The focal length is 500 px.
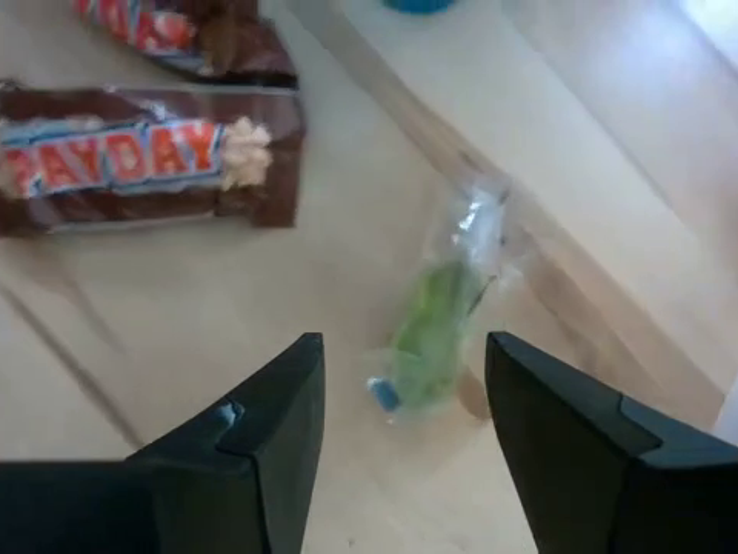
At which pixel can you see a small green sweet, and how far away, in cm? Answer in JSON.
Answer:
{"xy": [429, 327], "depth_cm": 15.1}

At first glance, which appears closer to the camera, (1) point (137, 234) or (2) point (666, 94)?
(1) point (137, 234)

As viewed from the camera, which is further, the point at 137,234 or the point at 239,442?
the point at 137,234

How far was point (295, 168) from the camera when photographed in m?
0.147

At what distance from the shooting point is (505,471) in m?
0.152

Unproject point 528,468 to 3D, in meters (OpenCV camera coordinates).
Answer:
(0.029, 0.034, 0.090)

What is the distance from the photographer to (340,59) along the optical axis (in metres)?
0.160

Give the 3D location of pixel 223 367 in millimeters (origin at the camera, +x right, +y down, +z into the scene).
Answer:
(-42, 26, 146)

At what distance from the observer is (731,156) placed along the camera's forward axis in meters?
0.173

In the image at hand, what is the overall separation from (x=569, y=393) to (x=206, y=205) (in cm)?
10.3

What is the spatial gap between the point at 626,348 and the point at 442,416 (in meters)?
0.064

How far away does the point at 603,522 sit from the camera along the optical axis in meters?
0.068

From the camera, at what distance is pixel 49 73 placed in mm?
149

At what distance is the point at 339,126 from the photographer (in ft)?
0.516

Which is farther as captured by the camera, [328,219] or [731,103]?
[731,103]

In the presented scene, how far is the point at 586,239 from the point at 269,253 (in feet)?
0.333

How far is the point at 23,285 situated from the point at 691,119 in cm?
21.9

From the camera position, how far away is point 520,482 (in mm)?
95
